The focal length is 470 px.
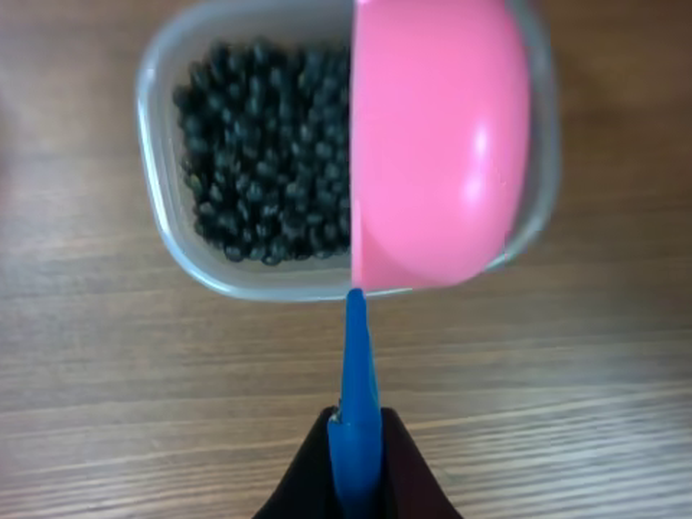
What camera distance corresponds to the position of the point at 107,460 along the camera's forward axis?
27.3 centimetres

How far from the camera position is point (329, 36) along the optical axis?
0.189m

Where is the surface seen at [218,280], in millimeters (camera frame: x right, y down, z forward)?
(-50, 8, 186)

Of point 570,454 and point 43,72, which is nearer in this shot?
point 43,72

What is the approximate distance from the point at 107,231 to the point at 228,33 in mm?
132

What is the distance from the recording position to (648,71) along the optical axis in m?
0.253

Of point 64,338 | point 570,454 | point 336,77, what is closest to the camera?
point 336,77

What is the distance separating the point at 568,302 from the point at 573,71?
5.13 inches

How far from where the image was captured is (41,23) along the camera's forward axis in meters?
0.238

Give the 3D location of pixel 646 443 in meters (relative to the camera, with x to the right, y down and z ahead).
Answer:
(0.189, 0.116, 0.286)

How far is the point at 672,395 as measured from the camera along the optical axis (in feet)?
0.926

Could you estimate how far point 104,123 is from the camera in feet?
0.806

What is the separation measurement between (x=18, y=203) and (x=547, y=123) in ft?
0.863

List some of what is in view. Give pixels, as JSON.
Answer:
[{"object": "pink scoop", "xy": [438, 137]}, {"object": "clear container", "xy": [165, 188]}]

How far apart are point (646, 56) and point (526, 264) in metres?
0.132

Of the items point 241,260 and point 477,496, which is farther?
point 477,496

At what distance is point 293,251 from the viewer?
0.209 m

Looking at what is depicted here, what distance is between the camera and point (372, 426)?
0.071 m
